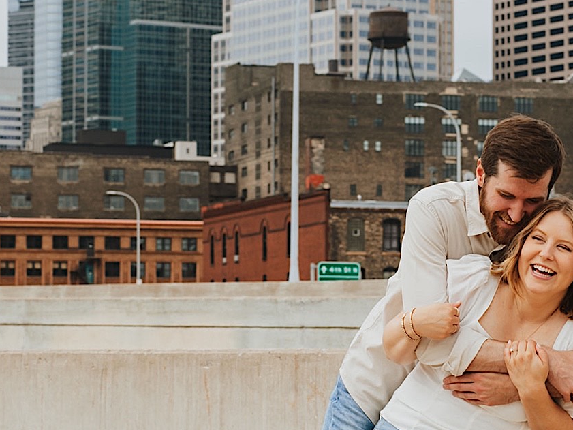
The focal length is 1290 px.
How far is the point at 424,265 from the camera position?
4.13 metres

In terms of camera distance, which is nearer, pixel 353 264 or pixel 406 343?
pixel 406 343

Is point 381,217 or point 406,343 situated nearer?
point 406,343

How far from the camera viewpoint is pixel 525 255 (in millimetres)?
3966

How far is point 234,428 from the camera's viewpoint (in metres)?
6.55

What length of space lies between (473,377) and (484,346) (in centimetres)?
10

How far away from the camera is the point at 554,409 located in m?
3.90

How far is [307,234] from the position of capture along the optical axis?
77.6 metres

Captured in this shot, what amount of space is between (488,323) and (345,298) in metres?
11.6

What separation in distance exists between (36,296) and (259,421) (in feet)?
88.9

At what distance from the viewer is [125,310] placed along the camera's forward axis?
20.6 metres

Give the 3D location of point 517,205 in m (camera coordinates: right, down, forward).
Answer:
(0.75, -0.03, 4.13)

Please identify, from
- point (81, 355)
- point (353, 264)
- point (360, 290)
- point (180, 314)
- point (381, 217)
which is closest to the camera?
point (81, 355)

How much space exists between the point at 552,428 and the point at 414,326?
0.53 meters

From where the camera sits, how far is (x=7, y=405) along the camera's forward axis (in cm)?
724

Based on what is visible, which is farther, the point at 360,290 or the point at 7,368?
the point at 360,290

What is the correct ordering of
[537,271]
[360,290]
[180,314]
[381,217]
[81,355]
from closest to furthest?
1. [537,271]
2. [81,355]
3. [180,314]
4. [360,290]
5. [381,217]

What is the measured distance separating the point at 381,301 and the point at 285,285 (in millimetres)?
24651

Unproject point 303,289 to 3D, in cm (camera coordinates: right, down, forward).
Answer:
(38, 166, 2855)

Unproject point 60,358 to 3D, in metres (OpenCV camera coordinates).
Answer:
(-1.23, 0.78, 7.09)

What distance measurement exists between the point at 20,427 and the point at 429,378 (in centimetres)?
370

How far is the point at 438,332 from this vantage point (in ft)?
12.9

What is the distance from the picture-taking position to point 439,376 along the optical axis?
407cm
